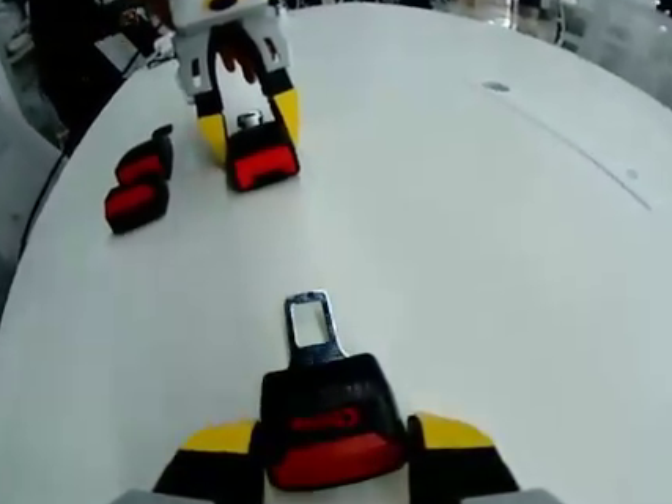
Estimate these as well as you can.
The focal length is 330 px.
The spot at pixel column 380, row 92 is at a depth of thirty-six centimetres.
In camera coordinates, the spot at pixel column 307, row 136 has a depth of twenty-nine centimetres.
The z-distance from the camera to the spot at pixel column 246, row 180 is twenty-three centimetres.
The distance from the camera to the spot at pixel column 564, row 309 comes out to fifteen centimetres.
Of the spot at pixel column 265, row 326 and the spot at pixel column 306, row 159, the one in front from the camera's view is the spot at pixel column 265, row 326.
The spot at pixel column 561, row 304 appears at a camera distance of fifteen centimetres.
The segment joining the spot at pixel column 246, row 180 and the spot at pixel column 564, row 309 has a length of twenty-two centimetres.
